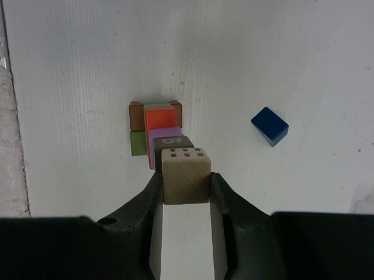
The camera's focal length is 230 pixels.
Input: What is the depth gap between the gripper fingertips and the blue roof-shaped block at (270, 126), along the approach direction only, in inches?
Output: It's 5.2 inches.
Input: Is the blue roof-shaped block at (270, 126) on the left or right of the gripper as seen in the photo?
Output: Hmm, right.
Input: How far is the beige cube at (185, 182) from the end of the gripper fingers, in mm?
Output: roughly 8 millimeters
